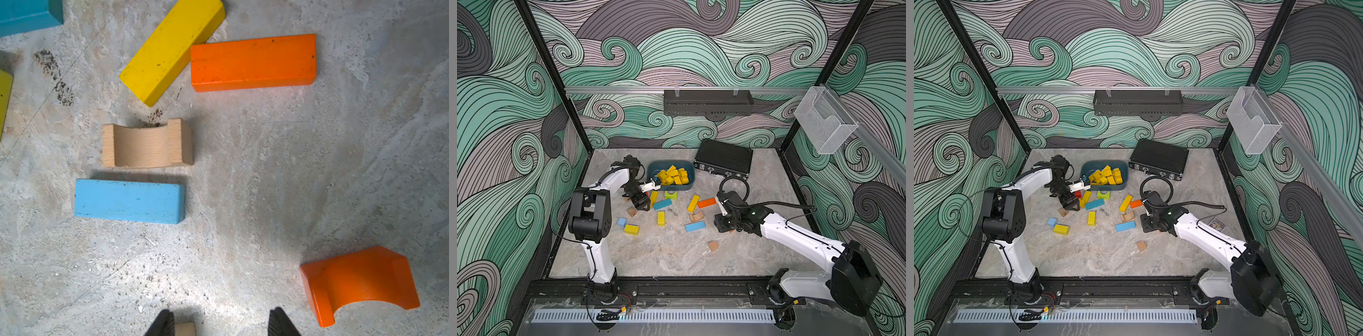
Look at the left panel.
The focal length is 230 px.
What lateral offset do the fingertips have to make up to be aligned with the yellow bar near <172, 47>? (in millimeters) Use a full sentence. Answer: I need to move sideways to line up with the yellow bar near <172, 47>, and the move is 33 millimeters left.
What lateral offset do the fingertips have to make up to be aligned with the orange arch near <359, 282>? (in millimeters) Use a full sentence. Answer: I need to move sideways to line up with the orange arch near <359, 282>, and the move is 99 millimeters right.
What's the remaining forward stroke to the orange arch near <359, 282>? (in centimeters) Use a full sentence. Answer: In the pointing direction, the distance still to close between the jaws and the orange arch near <359, 282> is 5.1 centimeters.
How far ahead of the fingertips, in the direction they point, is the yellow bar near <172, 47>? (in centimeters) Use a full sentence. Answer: In the gripper's forward direction, the gap from the tips to the yellow bar near <172, 47> measures 13.7 centimeters.
